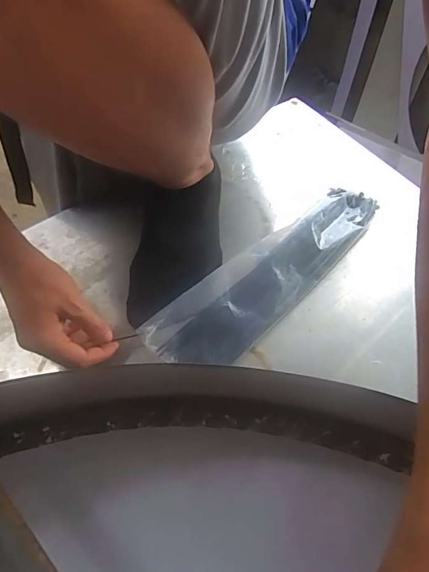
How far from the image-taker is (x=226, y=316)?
0.42 meters

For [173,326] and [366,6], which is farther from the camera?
[366,6]

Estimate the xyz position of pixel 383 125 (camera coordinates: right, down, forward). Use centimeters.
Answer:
(57.2, -54.1, 124.7)

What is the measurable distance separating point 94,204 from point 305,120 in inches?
14.20

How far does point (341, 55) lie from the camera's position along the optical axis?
4.193ft

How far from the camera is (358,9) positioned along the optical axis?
116.7 centimetres

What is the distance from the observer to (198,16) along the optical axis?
197 mm

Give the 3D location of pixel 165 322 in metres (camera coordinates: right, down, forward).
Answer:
(-0.051, 0.039, 0.429)

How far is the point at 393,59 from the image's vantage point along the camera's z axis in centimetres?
111.4

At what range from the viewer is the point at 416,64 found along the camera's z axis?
108.4 centimetres

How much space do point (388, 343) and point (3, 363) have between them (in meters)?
0.41

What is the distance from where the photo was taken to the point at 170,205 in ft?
1.58

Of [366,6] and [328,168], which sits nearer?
[328,168]

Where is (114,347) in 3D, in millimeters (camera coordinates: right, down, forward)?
(-101, 63, 416)

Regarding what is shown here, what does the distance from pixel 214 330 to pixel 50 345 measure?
0.15 metres

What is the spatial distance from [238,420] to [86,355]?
0.17 m

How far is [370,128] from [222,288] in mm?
1169

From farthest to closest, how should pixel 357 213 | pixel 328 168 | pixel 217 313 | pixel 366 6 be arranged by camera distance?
pixel 366 6 → pixel 328 168 → pixel 357 213 → pixel 217 313

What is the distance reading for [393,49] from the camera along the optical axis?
110.4 cm

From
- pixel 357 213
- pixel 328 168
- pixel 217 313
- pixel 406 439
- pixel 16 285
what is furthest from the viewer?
pixel 328 168

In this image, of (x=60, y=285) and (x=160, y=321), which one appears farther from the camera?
(x=160, y=321)

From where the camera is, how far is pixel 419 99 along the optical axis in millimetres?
1124

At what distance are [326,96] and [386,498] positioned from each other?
1.41 meters
